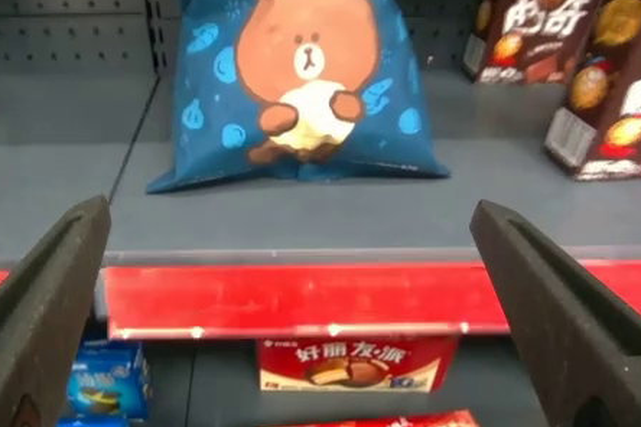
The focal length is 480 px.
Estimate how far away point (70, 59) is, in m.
0.470
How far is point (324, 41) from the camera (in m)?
0.264
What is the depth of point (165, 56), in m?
0.474
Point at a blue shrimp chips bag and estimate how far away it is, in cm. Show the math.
Pixel: (299, 107)
Edges: (176, 79), (416, 67)
Size in the image = √((416 - 176)² + (79 - 67)²) = 240 px
Actual size ≈ 14.9 cm
Distance = focal length × actual size / size in the image = 480 × 14.9 / 240 = 29.8 cm
